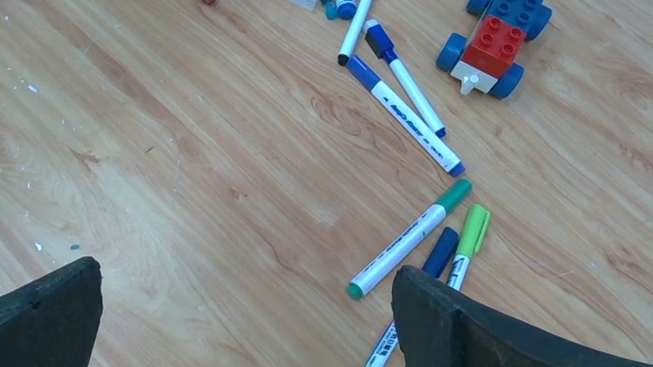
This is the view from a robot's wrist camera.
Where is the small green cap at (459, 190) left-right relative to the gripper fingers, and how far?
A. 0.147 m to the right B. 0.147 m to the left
A
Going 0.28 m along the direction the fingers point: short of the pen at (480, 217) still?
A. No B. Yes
A
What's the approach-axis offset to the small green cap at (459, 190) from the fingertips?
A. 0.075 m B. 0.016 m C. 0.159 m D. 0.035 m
C
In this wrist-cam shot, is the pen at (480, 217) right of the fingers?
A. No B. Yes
B
